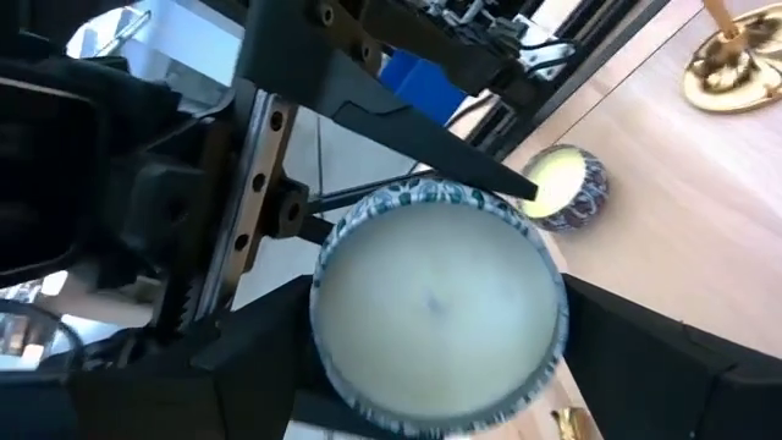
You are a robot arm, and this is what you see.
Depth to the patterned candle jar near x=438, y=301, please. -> 9.1 cm
